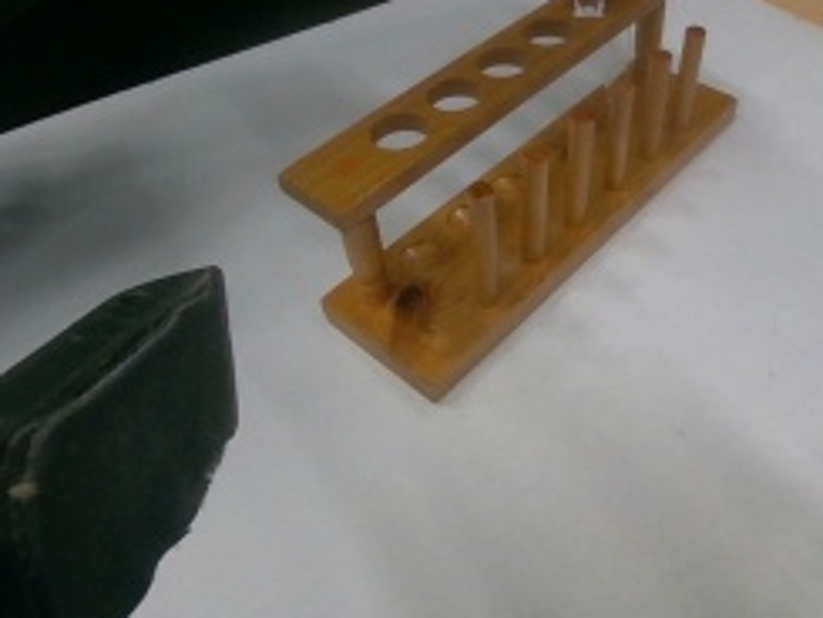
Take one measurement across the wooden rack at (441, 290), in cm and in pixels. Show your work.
Real size ~ 20.9 cm
Opposite edges: (324, 308), (698, 65)
Apparent size = sqrt((698 - 324)**2 + (308 - 65)**2) = 446 px
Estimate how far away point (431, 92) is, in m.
0.29
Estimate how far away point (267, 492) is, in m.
0.26
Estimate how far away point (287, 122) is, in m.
0.43
